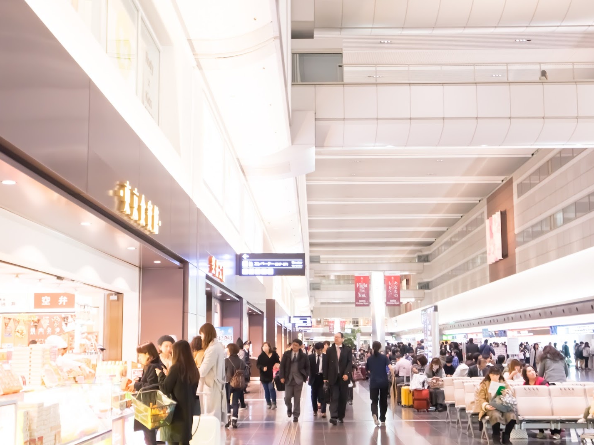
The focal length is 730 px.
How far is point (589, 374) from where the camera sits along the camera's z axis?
27.3 meters

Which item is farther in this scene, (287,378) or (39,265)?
(287,378)

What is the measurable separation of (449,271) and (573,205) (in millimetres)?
22041

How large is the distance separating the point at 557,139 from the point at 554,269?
37.5 feet

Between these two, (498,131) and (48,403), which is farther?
(498,131)

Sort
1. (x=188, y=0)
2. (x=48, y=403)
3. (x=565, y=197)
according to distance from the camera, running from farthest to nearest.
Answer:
1. (x=565, y=197)
2. (x=188, y=0)
3. (x=48, y=403)

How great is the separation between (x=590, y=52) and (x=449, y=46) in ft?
12.6

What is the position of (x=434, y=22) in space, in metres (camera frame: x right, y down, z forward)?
(2.57, -3.73, 13.65)

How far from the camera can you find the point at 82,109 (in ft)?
20.4

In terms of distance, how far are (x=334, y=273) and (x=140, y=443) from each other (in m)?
46.6

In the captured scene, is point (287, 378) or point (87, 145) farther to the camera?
point (287, 378)

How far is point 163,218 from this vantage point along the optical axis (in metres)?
9.52

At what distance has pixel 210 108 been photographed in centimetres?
1302

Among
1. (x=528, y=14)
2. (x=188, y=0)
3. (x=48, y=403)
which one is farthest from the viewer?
(x=528, y=14)

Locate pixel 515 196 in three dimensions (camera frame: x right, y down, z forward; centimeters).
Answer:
(953, -115, 3173)

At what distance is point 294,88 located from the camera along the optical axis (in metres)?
15.8

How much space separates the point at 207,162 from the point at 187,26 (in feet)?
11.6

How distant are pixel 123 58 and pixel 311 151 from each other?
8.30m

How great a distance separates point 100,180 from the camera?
6.85 meters

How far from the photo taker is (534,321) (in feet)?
95.6

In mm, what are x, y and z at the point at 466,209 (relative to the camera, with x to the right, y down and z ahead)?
(9388, -701, 40387)

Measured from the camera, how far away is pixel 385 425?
535 inches

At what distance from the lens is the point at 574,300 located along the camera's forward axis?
23762 mm
